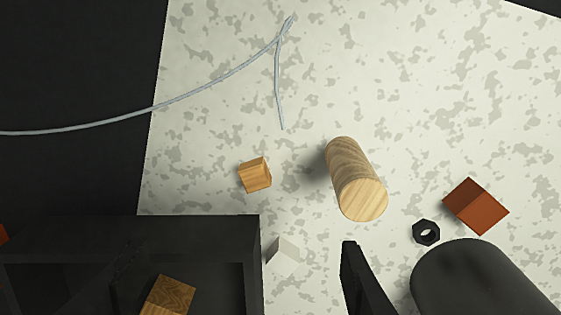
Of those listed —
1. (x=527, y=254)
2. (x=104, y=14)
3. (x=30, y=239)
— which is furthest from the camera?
(x=527, y=254)

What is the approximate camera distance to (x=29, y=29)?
0.243 meters

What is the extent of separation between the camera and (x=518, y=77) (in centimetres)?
24.5

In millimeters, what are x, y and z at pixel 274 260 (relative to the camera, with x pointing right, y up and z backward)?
(-5, -85, -280)

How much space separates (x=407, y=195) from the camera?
0.280 meters

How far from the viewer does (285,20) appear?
0.234 m

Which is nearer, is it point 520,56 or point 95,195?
point 520,56

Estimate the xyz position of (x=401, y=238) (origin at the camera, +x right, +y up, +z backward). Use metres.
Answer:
(0.105, -0.070, -0.295)

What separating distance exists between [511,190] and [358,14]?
18.9 centimetres

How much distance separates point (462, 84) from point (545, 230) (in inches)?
6.05

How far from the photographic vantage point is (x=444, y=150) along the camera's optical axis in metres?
0.266

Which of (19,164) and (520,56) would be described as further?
(19,164)

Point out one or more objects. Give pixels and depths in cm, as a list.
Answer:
- cylinder (355,180): 18.8 cm
- nut (428,237): 28.9 cm
- block (254,175): 25.6 cm
- cube (168,297): 29.1 cm

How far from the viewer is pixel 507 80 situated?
24.6cm

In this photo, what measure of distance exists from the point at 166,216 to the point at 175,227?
21 millimetres

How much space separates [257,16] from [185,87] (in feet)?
0.242

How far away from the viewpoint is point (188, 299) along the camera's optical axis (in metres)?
0.299

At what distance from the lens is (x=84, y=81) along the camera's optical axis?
10.05 inches
